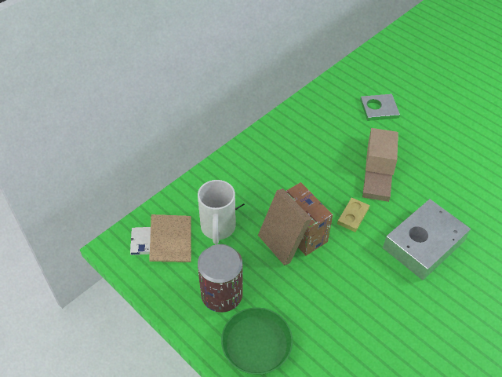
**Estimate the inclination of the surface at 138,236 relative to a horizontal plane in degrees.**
0

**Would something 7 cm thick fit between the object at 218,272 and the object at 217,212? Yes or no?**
No.

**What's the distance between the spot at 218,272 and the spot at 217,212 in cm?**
14

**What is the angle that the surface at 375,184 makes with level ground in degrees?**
0

